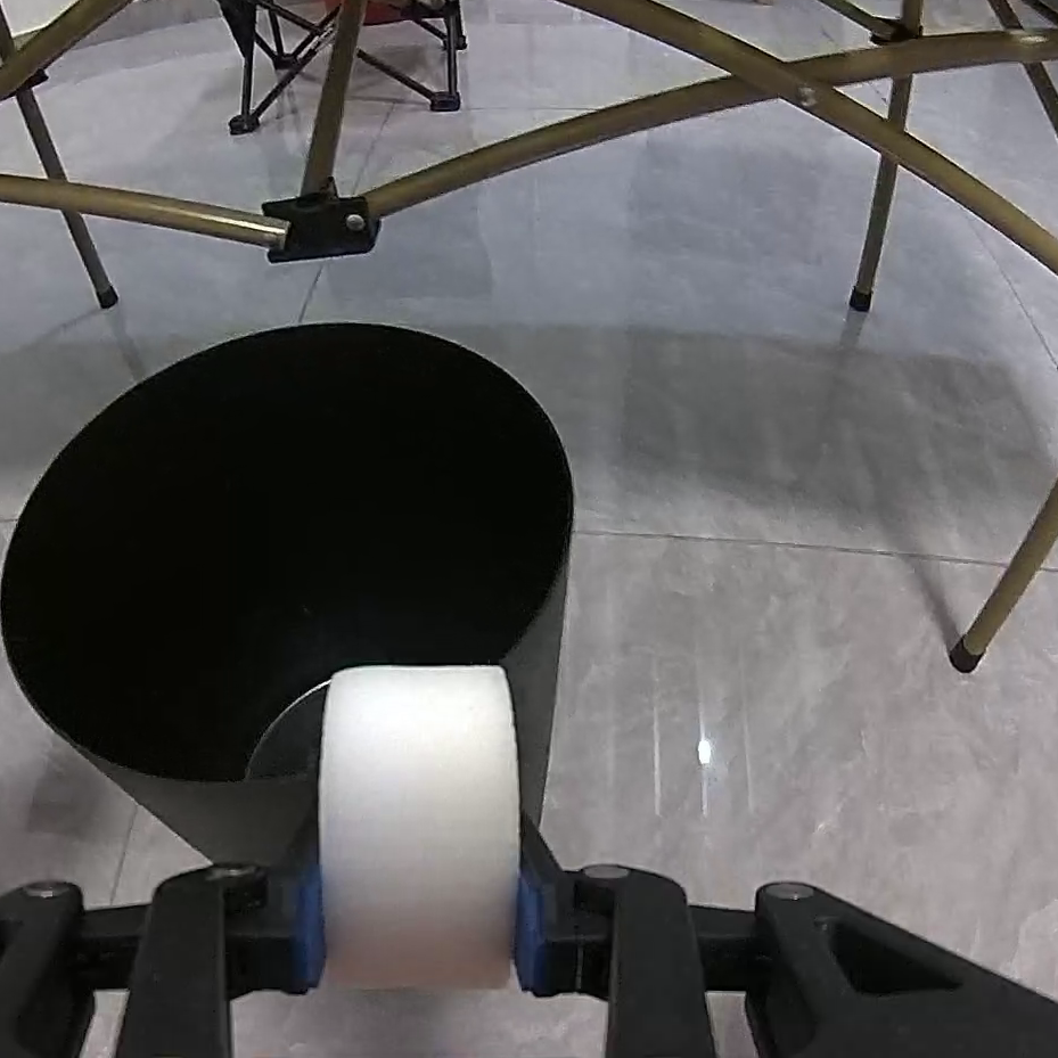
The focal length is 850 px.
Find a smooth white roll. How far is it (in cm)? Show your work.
Position in the image: (419, 745)
Edge pixels: (418, 667), (418, 986)
Apparent size = 986 - 667 = 319 px
True size ≈ 4.7 cm
Distance = focal length × true size / apparent size = 850 × 4.7 / 319 = 12.5 cm
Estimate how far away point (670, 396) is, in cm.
69.1
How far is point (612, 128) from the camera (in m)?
0.284
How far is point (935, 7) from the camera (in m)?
1.522
